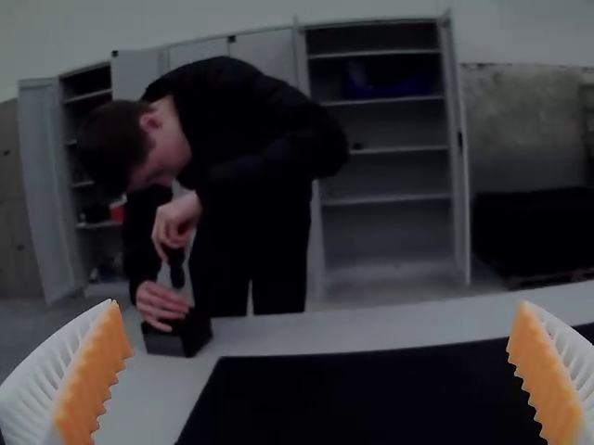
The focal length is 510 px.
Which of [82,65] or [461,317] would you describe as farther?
[82,65]

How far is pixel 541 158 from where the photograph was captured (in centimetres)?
383.2

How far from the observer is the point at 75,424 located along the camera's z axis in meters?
0.09

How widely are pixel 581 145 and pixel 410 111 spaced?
1.56 metres

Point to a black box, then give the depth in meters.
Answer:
(176, 334), 0.937 meters

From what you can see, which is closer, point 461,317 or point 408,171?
point 461,317

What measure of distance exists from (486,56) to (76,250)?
367.6 cm

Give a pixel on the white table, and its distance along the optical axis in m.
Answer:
[408,323], 1.044 m

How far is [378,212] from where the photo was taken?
3829mm

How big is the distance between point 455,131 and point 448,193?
0.49 m

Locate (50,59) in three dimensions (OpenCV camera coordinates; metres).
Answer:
(-2.294, -1.443, 3.463)

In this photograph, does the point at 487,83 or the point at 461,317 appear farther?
the point at 487,83

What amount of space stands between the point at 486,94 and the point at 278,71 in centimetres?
165.7

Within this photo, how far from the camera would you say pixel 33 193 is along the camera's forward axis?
3.26 meters

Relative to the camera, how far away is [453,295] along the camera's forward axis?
323.0 centimetres

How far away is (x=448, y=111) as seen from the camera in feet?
11.07

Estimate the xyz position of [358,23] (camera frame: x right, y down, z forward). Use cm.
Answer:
(24.6, -147.0, 334.3)

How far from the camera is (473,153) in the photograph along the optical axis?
3.88 metres

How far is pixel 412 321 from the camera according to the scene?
1057 mm
